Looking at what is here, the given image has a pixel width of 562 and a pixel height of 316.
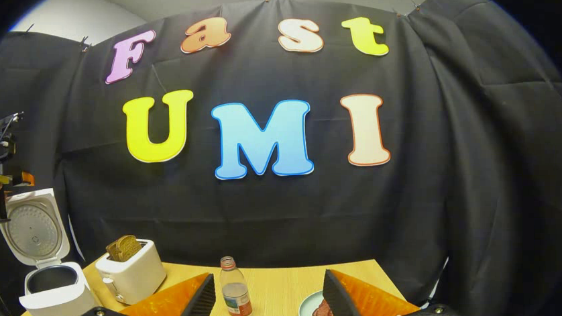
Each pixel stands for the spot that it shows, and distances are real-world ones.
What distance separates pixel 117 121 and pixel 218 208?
24.02 inches

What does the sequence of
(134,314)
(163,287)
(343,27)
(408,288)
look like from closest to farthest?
(134,314) < (163,287) < (408,288) < (343,27)

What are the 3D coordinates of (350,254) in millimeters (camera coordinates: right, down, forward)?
(269, 402, 708)

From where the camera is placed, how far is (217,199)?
0.716 m

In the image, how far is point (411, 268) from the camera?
0.635 metres

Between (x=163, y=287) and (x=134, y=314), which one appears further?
(x=163, y=287)

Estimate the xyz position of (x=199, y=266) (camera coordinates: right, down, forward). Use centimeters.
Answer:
(-28.5, 42.6, 62.8)

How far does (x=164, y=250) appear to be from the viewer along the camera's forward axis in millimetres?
695

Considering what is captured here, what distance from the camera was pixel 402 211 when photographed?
698 millimetres

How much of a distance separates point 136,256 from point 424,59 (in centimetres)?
141.4

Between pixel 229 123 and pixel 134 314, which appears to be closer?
pixel 134 314

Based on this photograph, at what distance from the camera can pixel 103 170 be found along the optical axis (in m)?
0.695

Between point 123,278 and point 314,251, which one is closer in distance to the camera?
point 123,278

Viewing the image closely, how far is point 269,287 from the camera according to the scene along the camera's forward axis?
516mm

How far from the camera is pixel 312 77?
0.761 meters

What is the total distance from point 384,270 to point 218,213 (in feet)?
2.264

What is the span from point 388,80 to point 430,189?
0.518 meters

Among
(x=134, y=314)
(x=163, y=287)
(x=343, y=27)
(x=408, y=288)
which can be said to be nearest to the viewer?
(x=134, y=314)

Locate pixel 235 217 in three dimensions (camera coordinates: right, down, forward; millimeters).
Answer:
(-157, 234, 713)

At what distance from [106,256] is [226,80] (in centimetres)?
77.4

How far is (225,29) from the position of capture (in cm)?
76.4

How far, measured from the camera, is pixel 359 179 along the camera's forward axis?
0.729 m

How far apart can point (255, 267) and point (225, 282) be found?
0.390 meters
